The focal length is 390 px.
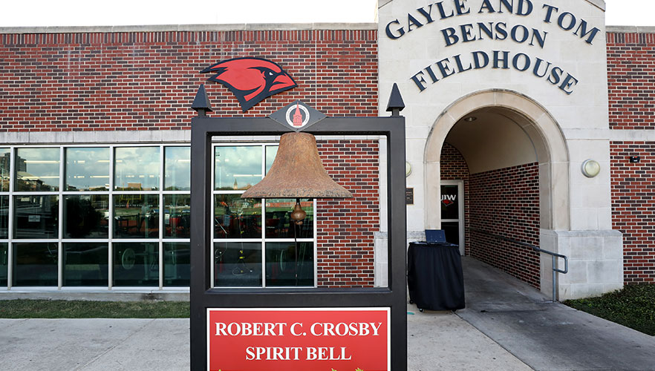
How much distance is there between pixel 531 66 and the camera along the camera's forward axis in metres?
7.26

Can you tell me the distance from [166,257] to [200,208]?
4976 mm

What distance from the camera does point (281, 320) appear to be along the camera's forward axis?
2.96m

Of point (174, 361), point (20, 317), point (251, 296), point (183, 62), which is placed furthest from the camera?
point (183, 62)

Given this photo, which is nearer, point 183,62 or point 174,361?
point 174,361

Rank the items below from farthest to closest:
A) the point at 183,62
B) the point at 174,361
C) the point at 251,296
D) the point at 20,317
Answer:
the point at 183,62
the point at 20,317
the point at 174,361
the point at 251,296

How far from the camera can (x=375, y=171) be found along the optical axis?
7.26 metres

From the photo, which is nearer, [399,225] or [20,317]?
[399,225]

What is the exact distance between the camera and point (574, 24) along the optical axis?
730 cm

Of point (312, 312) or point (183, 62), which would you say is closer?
point (312, 312)

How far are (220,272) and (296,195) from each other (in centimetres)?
509

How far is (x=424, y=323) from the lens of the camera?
5867 millimetres

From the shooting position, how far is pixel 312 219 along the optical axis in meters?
7.32

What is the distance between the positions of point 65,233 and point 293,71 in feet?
17.5

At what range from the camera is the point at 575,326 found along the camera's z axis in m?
5.66

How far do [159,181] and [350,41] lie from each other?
450 cm

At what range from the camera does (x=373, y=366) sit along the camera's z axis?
296cm

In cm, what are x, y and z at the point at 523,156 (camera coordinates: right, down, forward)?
(410, -60, 820)

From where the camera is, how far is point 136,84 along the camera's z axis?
738 centimetres

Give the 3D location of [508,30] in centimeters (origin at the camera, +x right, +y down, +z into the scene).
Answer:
(337, -288, 729)

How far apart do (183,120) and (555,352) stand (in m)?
6.88

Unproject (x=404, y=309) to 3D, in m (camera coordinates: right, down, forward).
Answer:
(0.58, 0.94, 2.96)

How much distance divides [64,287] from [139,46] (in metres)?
4.79
